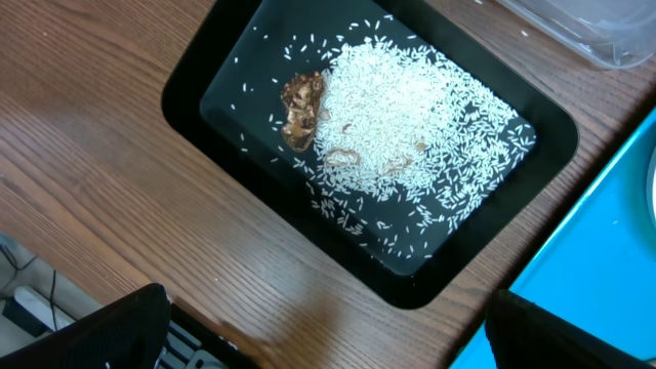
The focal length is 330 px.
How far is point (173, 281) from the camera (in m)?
0.339
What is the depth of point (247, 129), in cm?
29.6
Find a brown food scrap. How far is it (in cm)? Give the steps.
Pixel: (302, 108)
Opposite edges: (291, 147), (306, 74)
Apparent size = √((306 − 291)² + (147 − 74)²) = 75 px
Actual size ≈ 5.9 cm
Distance from the camera = focal length × actual size / apparent size = 330 × 5.9 / 75 = 26.0 cm
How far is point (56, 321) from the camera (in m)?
1.454
